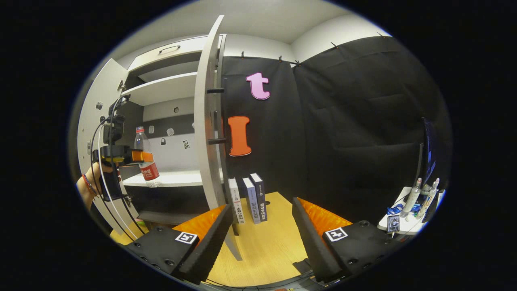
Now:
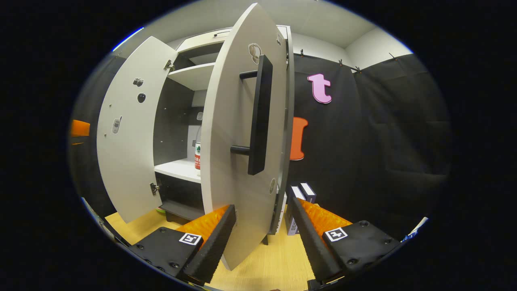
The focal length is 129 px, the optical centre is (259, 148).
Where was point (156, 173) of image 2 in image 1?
[125, 187]
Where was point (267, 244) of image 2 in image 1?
[238, 234]
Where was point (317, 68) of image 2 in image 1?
[256, 67]
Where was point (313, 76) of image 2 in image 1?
[251, 76]
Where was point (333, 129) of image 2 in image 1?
[274, 121]
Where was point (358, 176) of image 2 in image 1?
[310, 160]
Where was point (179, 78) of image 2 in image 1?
[131, 97]
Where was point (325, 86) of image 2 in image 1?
[263, 83]
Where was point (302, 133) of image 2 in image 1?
[245, 130]
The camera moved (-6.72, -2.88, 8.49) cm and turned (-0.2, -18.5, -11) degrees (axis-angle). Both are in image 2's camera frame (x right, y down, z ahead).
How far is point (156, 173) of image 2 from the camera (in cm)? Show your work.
In image 1: (125, 187)
Lens distortion: too large to triangulate
Estimated depth ≈ 41.6 cm
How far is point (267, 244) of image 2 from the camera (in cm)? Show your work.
In image 1: (238, 234)
Lens distortion: too large to triangulate
Estimated depth ≈ 44.3 cm
